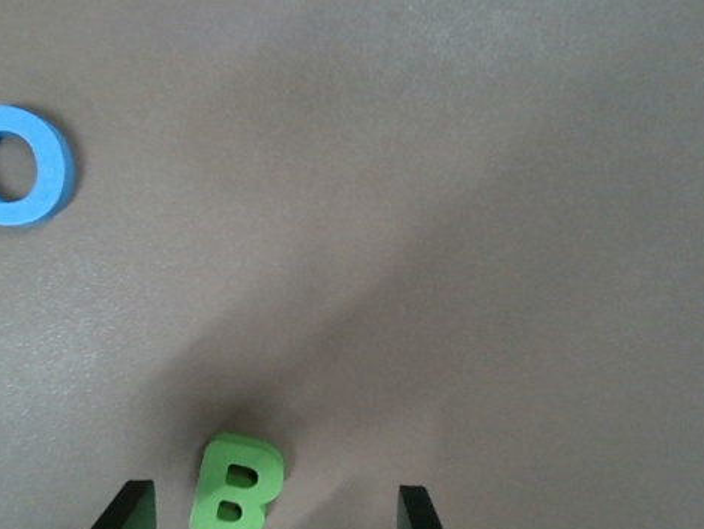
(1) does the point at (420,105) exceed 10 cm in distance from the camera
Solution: yes
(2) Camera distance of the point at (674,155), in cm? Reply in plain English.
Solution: The depth at the point at (674,155) is 18.4 cm.
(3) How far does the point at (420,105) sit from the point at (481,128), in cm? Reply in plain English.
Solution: A straight line from the point at (481,128) to the point at (420,105) would be 1.9 cm long.
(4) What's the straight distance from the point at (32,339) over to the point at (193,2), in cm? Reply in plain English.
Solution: distance from the point at (32,339) to the point at (193,2) is roughly 10.8 cm
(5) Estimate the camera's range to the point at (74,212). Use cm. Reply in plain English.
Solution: The camera sees the point at (74,212) at a depth of 16.4 cm.
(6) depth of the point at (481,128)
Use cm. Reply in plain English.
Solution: In this image, the depth of the point at (481,128) is roughly 17.6 cm.
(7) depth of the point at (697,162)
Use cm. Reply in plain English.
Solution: Relative to the camera, the point at (697,162) sits at a depth of 18.5 cm.
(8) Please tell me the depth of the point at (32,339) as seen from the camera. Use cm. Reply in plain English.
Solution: From the lens, the point at (32,339) is about 16.6 cm away.
